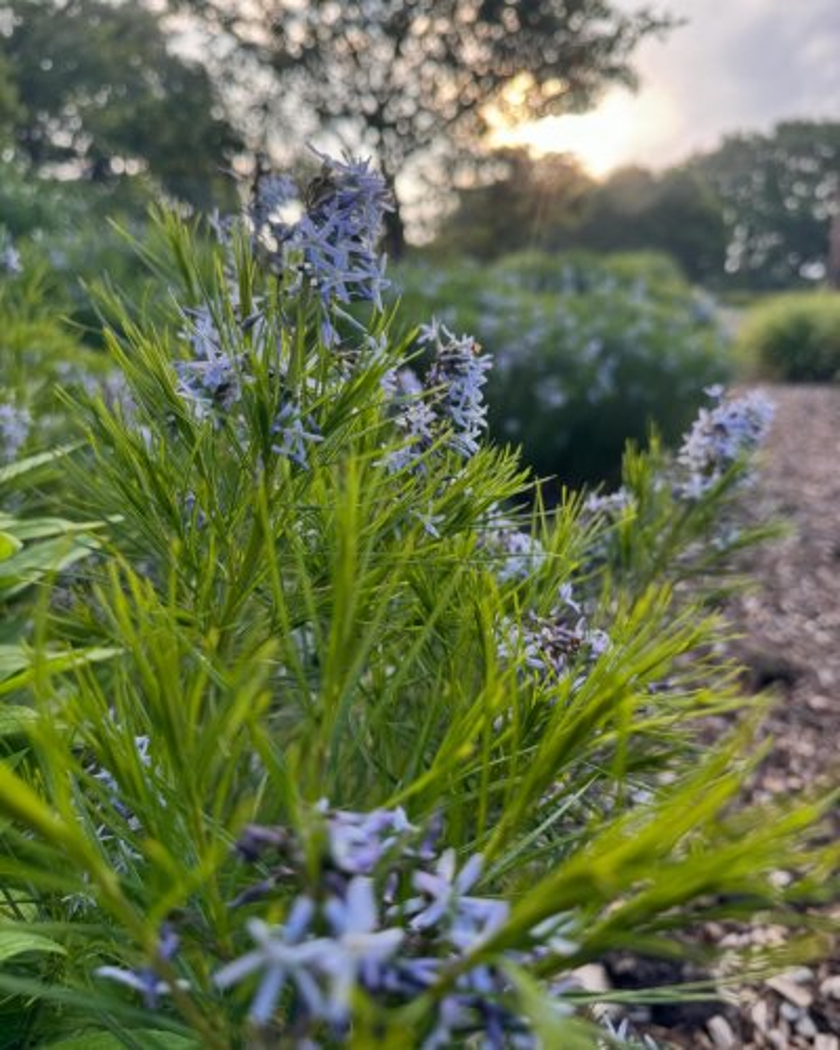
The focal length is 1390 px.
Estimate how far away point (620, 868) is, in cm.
175.9
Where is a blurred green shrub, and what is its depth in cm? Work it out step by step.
Location: (580, 349)
Edge pixels: (395, 282), (723, 379)
Size in pixels = sqrt((723 - 395)^2 + (379 - 282)^2) = 342 px
Actual size: about 110.0 cm
Depth = focal length * actual size / size in pixels = 1390 * 110.0 / 342 = 447.1 cm
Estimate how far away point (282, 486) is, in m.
1.953
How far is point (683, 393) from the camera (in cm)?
448.5
